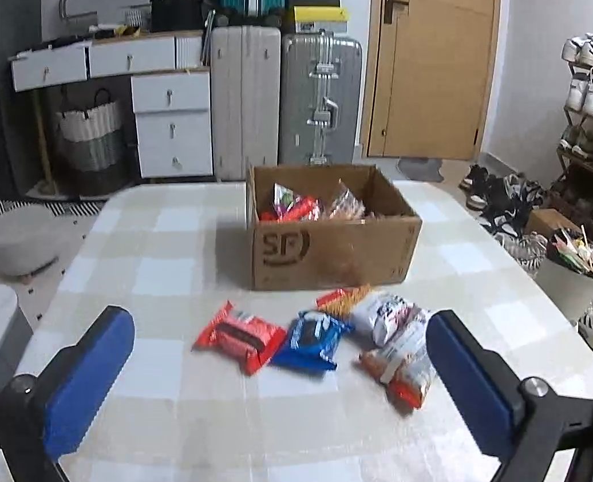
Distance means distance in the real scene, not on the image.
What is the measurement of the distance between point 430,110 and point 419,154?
1.212 feet

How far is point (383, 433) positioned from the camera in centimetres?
31.9

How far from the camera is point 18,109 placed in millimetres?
1431

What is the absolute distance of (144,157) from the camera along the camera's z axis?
5.393ft

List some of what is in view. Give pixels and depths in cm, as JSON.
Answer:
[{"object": "orange packet", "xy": [343, 298], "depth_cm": 44.1}, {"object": "worktop", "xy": [233, 479], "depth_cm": 26.6}, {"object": "open cardboard box", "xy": [336, 249], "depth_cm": 47.5}, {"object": "wooden door", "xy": [437, 3], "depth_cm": 200.5}, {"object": "blue packet", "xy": [311, 339], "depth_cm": 38.8}, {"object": "red packet", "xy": [240, 336], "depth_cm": 39.5}]

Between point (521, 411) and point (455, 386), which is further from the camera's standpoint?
point (455, 386)

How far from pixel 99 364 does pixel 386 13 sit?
8.395ft

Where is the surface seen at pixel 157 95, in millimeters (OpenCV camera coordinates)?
(-650, -676, 1473)

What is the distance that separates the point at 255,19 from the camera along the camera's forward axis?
4.618ft

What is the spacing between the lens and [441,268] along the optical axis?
562 millimetres

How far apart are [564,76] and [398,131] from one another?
1.373 meters

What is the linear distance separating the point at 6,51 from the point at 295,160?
175.7 cm

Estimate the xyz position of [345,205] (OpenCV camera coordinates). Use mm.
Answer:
(69, -50, 496)

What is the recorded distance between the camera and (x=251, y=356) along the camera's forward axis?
37.3cm

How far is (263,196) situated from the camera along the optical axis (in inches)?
23.32

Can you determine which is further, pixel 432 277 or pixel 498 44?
pixel 498 44

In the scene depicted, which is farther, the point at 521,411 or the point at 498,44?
the point at 498,44

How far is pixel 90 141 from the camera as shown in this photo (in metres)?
1.530
